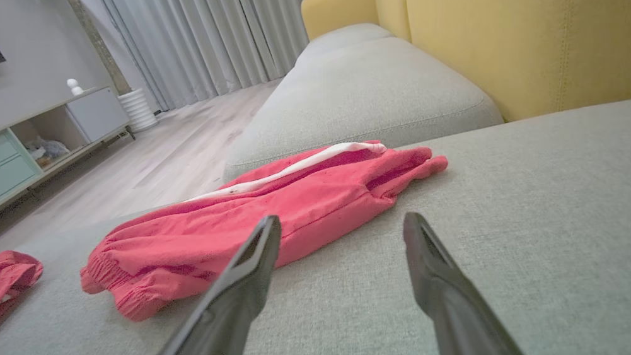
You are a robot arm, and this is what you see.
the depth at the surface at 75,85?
About 273.6 cm.

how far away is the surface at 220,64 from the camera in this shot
About 367.2 cm.

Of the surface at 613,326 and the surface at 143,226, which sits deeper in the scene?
The surface at 143,226.

